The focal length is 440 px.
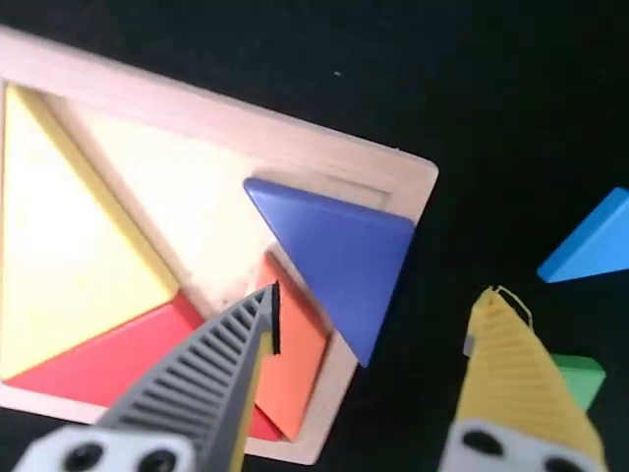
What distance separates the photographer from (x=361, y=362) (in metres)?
0.17

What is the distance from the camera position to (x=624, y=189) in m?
0.15

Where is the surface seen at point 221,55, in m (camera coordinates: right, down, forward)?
(-0.027, -0.053, 0.130)

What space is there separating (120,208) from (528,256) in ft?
0.46

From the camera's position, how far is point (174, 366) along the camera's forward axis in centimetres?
9.3

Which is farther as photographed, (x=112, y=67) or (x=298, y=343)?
(x=298, y=343)

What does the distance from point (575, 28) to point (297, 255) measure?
10.7 centimetres

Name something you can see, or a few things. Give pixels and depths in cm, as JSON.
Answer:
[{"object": "large red triangle", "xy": [108, 365], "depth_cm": 16.6}, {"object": "purple triangle", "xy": [339, 250], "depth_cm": 14.8}, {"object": "large yellow triangle", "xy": [69, 257], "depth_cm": 14.9}]

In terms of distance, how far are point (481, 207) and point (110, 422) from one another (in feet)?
0.40

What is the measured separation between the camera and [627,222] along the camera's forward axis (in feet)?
0.47

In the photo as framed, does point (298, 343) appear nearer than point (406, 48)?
No

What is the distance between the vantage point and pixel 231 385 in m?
0.09

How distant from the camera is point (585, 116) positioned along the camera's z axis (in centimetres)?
13.9

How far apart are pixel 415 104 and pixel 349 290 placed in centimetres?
6.4

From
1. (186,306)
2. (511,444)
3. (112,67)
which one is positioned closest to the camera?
(511,444)

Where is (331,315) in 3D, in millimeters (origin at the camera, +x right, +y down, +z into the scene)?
(6, 27, 156)

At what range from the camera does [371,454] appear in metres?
0.19

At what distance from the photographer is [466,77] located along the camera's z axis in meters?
0.13
